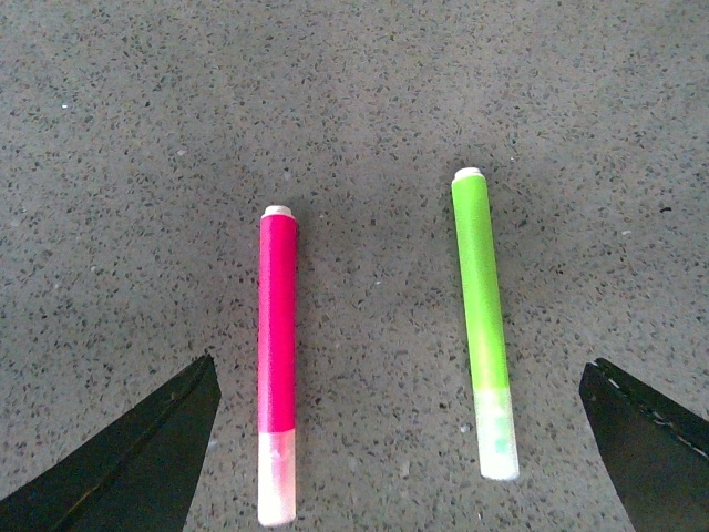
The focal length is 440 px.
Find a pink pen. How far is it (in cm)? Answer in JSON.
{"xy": [278, 355], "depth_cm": 18.0}
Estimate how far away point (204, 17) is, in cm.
22.8
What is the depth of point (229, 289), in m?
0.20
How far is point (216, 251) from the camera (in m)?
0.20
